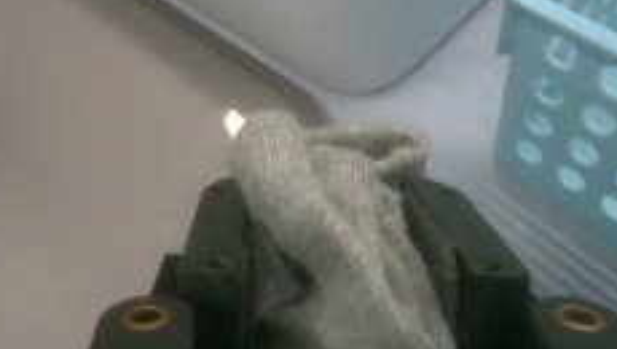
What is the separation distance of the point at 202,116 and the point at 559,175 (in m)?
0.14

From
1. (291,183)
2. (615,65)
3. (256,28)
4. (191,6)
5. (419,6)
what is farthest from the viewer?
(191,6)

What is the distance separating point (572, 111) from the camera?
0.16m

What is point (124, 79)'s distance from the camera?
255 mm

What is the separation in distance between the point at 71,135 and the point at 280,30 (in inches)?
3.95

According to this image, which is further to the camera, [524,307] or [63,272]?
[63,272]

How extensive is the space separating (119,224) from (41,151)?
5.5cm

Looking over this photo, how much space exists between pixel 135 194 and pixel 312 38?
90mm

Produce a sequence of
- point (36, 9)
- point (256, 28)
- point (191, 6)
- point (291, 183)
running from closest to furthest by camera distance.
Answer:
point (291, 183) < point (256, 28) < point (191, 6) < point (36, 9)

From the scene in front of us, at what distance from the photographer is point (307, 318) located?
8.4 cm

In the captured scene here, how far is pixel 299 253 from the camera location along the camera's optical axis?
3.35 inches

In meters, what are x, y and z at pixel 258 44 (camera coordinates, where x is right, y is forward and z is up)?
(-0.021, 0.246, 0.055)

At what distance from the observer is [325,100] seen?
0.24 meters

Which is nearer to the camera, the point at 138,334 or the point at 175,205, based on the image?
the point at 138,334

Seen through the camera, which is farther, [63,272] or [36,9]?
[36,9]

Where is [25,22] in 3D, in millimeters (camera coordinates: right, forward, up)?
(-142, 283, 76)

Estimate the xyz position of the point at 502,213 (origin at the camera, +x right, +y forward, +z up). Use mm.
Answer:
(66, 204, -13)

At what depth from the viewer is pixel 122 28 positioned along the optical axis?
272mm

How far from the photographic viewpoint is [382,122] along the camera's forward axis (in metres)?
0.23

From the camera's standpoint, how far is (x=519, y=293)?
7.5cm

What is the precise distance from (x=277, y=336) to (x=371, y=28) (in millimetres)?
140

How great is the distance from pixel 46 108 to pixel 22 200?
0.05 meters

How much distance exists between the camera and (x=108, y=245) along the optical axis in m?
0.21
